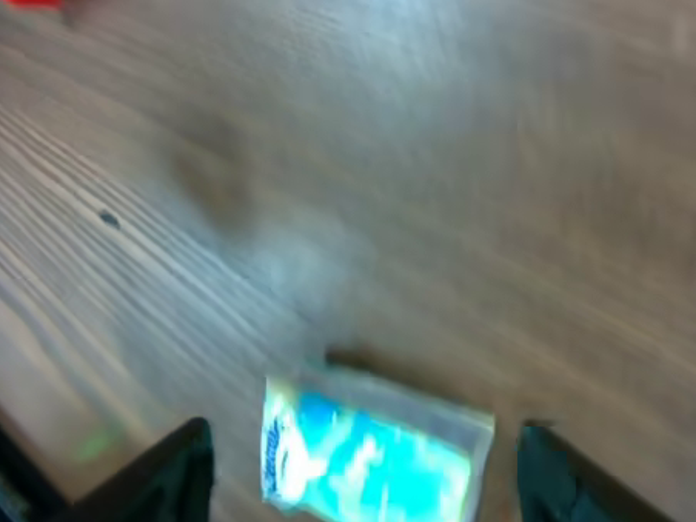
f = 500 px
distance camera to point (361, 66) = 16 centimetres
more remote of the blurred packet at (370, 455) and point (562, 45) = the blurred packet at (370, 455)
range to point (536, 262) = 14 centimetres
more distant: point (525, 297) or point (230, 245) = point (230, 245)
